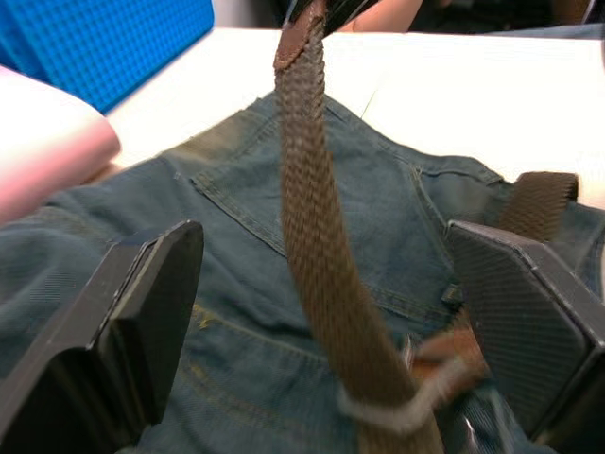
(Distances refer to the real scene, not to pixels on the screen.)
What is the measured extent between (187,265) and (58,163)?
0.314 m

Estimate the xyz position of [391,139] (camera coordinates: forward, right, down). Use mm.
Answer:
(352, 85, -82)

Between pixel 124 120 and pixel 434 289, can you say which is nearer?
pixel 434 289

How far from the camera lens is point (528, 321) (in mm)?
68

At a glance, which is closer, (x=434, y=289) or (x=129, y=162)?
(x=434, y=289)

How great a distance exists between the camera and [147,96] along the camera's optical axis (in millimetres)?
485

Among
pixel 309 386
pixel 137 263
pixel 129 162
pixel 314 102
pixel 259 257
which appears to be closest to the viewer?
pixel 137 263

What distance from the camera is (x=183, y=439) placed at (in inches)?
7.12

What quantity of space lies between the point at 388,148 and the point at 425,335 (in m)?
0.191

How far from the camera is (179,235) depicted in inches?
3.25

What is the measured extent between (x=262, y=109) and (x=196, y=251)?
0.955 feet

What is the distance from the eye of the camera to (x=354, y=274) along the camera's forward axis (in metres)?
0.106

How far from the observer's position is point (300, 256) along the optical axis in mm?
104

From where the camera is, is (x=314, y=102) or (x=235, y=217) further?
(x=235, y=217)

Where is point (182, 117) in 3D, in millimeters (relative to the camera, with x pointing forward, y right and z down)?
(435, -139, -127)

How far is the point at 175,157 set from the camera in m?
0.305

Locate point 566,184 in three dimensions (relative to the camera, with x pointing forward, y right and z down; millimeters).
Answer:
(231, 166, -26)

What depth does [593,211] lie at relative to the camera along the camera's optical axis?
0.248m

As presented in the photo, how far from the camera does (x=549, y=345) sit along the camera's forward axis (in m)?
0.063

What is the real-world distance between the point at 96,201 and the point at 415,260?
0.222 metres

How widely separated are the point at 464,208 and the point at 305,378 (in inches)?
6.84

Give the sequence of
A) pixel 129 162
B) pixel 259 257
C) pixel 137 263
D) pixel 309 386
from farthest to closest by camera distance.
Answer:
pixel 129 162 → pixel 259 257 → pixel 309 386 → pixel 137 263

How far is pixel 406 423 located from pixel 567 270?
8.5 cm
